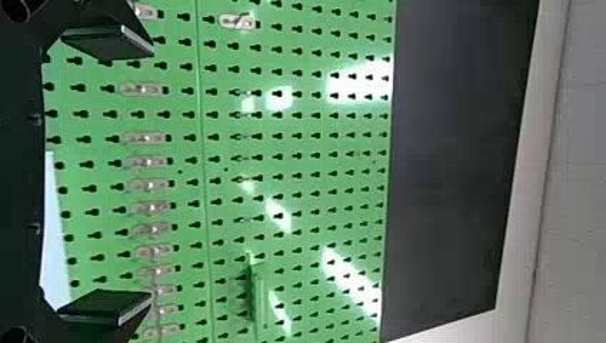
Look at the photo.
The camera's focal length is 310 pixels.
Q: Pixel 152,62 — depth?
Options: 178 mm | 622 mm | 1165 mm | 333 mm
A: 622 mm
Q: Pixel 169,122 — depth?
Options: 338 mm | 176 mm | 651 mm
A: 651 mm
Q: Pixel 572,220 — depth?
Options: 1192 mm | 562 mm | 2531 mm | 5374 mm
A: 1192 mm
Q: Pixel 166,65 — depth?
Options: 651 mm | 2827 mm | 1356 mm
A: 651 mm
